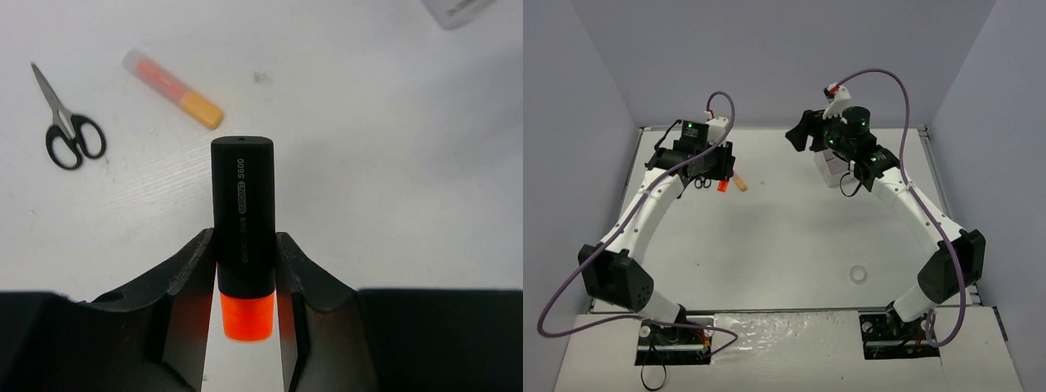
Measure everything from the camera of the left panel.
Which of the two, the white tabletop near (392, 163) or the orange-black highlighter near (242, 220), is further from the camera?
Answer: The white tabletop.
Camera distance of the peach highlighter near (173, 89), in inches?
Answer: 13.4 inches.
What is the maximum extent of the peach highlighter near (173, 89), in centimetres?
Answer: 12.5 centimetres.
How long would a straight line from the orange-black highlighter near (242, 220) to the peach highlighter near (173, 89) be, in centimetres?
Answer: 26.0 centimetres.
